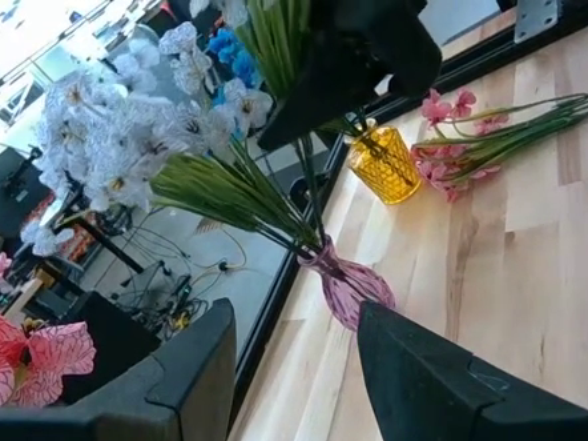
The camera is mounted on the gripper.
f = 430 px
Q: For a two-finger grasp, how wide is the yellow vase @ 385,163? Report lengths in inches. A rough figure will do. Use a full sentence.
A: The yellow vase @ 385,163 is approximately 3 in in width.
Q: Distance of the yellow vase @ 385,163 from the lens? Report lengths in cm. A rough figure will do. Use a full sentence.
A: In camera coordinates, the yellow vase @ 385,163 has a depth of 52 cm.
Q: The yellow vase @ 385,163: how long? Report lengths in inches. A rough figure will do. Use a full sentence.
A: The true length of the yellow vase @ 385,163, not its pixel size, is 4 in.
